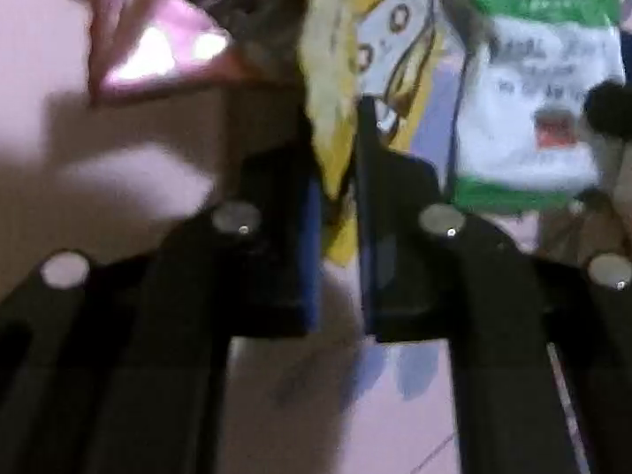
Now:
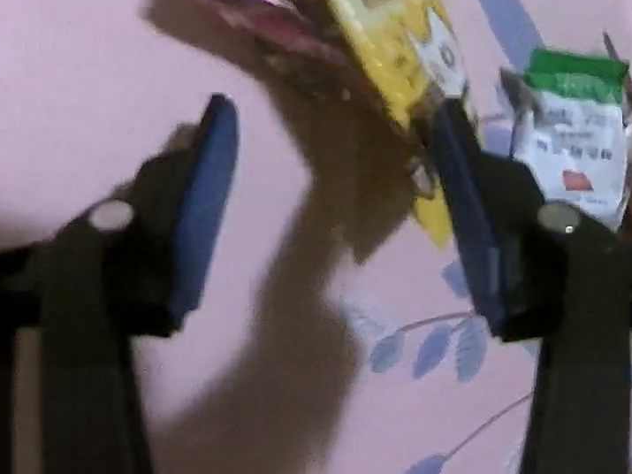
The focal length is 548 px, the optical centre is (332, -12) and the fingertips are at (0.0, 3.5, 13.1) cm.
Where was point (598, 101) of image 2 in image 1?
[583, 24]
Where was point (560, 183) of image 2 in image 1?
[532, 136]
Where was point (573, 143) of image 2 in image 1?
[549, 82]
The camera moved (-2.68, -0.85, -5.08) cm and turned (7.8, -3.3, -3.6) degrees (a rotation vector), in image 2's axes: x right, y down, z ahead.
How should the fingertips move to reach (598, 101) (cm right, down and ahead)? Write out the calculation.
Match in image 1: (583, 24)
Lens distortion: too large to triangulate
Depth by eye ≈ 20.9 cm
Right of the camera ≈ 11.3 cm
Down from the camera ≈ 4.8 cm
From the fingertips = (right, down, depth) − fingertips = (11.3, 4.8, 20.9) − (0.0, 3.5, 13.1) = (11.3, 1.3, 7.8) cm
Between the fingers? no
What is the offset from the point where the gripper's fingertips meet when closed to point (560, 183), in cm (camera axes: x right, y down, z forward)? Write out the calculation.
Match in image 1: (532, 136)
Lens distortion: too large to triangulate
Depth by eye ≈ 19.7 cm
Right of the camera ≈ 9.2 cm
Down from the camera ≈ 7.9 cm
From the fingertips = (right, down, depth) − fingertips = (9.2, 7.9, 19.7) − (0.0, 3.5, 13.1) = (9.2, 4.4, 6.6) cm
Between the fingers? no
